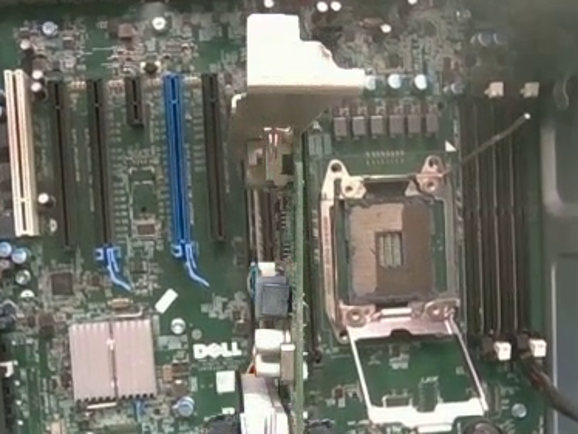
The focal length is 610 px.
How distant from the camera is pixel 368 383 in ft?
1.139

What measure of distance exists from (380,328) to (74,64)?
0.220m

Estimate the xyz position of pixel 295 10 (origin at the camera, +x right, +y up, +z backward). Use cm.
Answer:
(0.3, 11.2, -34.0)

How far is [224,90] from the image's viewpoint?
1.105 feet

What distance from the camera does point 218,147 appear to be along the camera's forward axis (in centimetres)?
33.1

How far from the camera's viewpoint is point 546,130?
0.364 metres

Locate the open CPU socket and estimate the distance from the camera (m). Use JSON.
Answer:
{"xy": [390, 247], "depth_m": 0.348}

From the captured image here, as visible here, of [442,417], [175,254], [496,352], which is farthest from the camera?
[496,352]

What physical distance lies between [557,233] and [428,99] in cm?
10.5

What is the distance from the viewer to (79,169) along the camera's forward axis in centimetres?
32.2

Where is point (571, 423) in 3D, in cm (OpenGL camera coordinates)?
(15.7, -11.6, -34.6)

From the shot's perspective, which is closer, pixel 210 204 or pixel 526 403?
pixel 210 204

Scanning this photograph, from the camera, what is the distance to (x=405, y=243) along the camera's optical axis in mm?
350

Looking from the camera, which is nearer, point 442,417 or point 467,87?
point 442,417

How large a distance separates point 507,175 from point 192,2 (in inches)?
7.94

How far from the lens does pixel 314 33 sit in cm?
34.3

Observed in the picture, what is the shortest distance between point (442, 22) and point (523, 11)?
4.7 centimetres

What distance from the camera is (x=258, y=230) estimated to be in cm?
33.2
